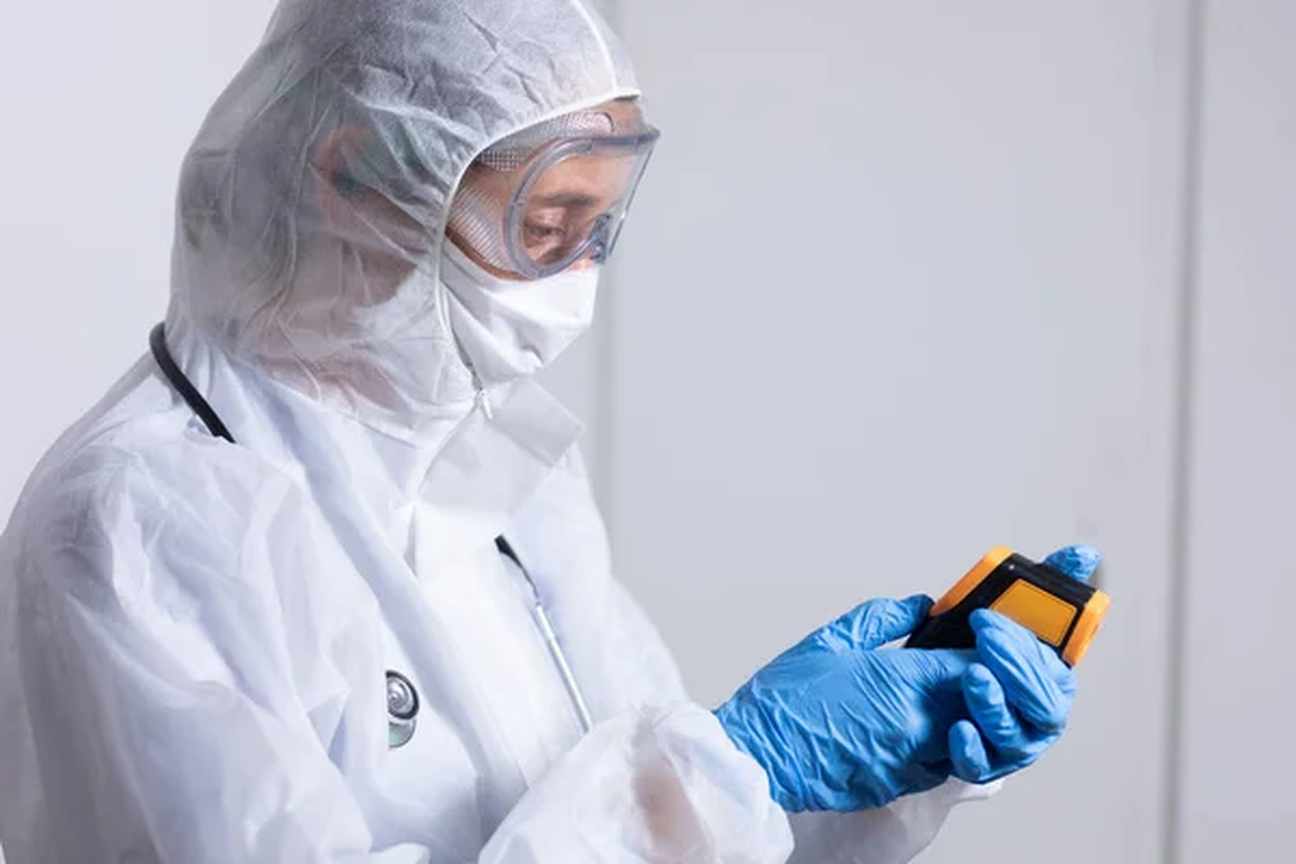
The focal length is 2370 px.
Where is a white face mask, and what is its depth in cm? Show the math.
Pixel: (515, 316)
Edges: (450, 312), (592, 320)
Size in the image = sqrt((592 - 450)^2 + (320 - 312)^2) = 142 px
Physical size ≈ 7.9 cm
Distance = focal length * physical size / size in the image = 2370 * 7.9 / 142 = 131.9 cm
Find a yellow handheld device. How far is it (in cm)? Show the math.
Pixel: (1020, 603)
Edges: (932, 608), (1111, 603)
Size in the image = sqrt((1111 - 932)^2 + (608 - 603)^2) = 179 px
Physical size ≈ 9.8 cm
Distance = focal length * physical size / size in the image = 2370 * 9.8 / 179 = 129.8 cm
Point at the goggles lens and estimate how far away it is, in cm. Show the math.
Pixel: (549, 199)
Edges: (454, 240), (651, 154)
Size in the image = sqrt((651 - 454)^2 + (240 - 154)^2) = 215 px
Physical size ≈ 11.6 cm
Distance = focal length * physical size / size in the image = 2370 * 11.6 / 215 = 127.9 cm
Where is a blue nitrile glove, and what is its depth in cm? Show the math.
Pixel: (852, 713)
Edges: (752, 757), (973, 659)
Size in the image = sqrt((973 - 752)^2 + (757 - 659)^2) = 242 px
Physical size ≈ 12.7 cm
Distance = focal length * physical size / size in the image = 2370 * 12.7 / 242 = 124.4 cm
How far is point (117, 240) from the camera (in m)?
1.635
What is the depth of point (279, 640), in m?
1.174
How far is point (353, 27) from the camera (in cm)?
125.7
